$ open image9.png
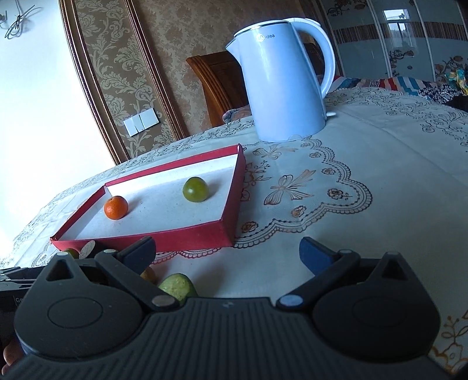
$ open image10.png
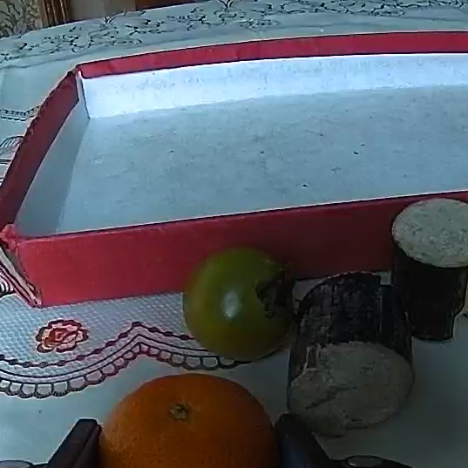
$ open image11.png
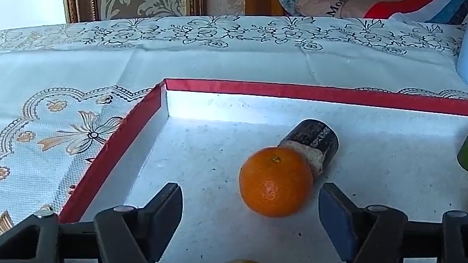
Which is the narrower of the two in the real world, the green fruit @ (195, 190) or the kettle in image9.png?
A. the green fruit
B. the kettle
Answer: A
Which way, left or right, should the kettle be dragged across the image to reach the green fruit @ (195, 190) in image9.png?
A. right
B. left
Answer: B
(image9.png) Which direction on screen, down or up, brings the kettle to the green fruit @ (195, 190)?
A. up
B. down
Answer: B
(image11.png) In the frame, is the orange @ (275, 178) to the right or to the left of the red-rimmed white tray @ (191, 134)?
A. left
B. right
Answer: B
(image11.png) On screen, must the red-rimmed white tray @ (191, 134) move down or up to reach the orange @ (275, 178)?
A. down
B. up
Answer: A
